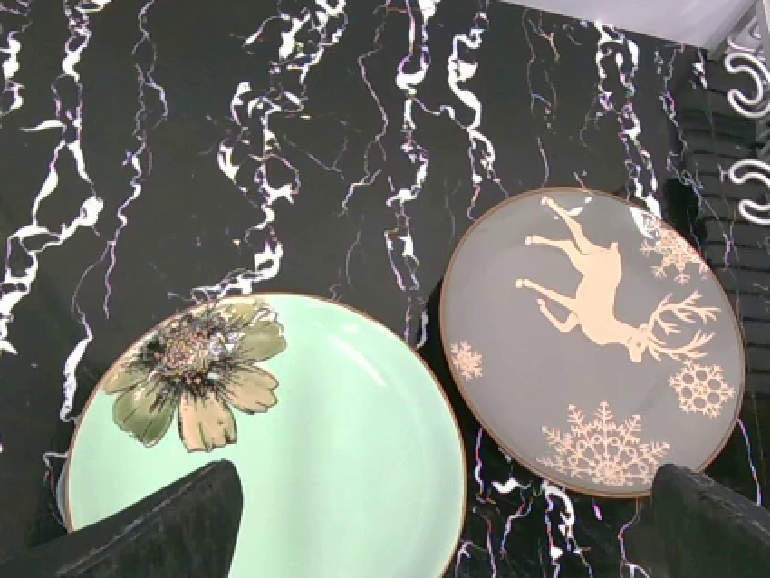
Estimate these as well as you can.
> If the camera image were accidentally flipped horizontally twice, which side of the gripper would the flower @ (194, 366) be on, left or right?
left
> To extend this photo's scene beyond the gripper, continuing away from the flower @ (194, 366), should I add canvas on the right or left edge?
right
